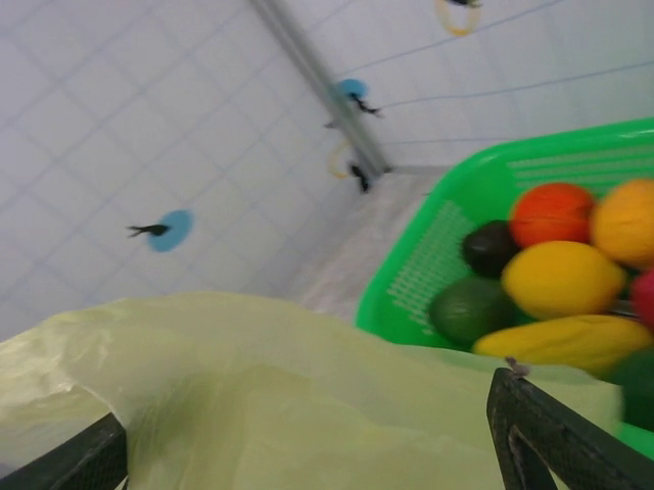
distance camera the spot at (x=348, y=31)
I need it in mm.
596 mm.
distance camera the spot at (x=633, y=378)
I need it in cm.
23.2 cm.
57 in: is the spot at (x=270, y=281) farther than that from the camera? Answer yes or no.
No.
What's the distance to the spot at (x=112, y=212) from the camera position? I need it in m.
0.615 m.
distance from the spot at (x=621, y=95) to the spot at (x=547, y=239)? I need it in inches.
7.0 in.
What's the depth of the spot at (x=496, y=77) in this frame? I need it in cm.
48.0 cm.
